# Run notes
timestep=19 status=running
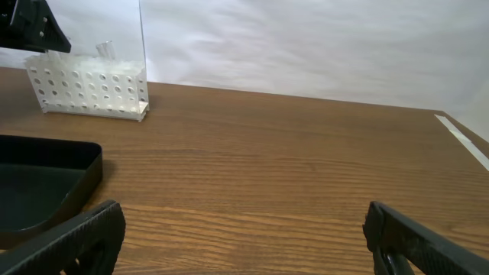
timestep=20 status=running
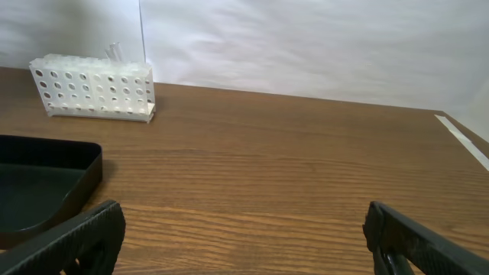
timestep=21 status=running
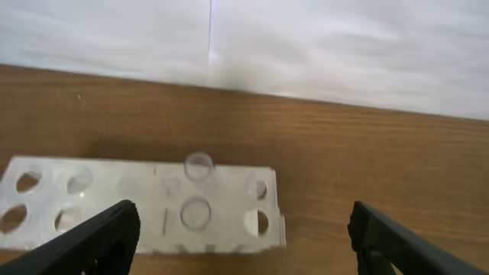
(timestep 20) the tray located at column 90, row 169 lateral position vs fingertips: left by 181 mm
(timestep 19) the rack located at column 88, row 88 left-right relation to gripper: left
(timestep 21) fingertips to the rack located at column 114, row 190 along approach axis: 52 mm
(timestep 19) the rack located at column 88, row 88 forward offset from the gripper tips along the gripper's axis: 338 mm
